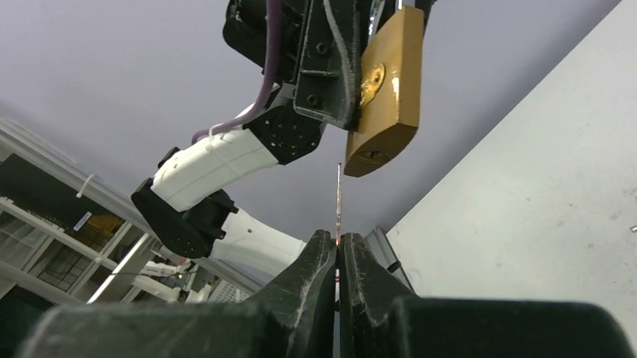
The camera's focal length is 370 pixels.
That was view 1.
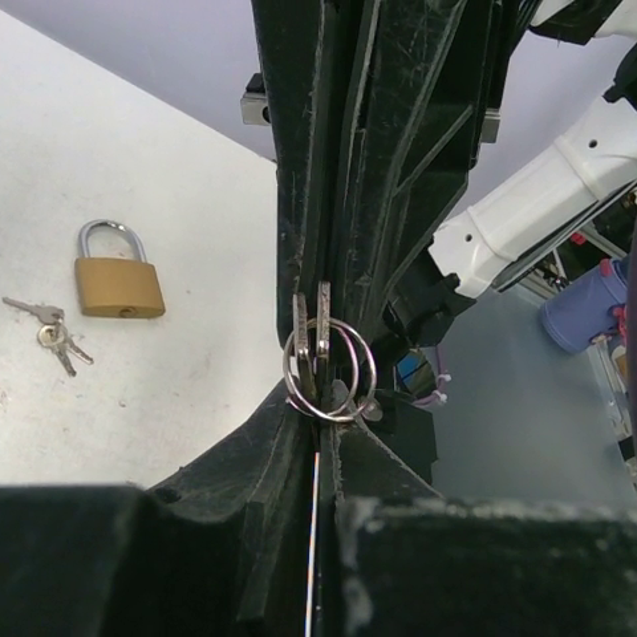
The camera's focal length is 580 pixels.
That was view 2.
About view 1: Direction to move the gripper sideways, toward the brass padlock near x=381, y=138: right.
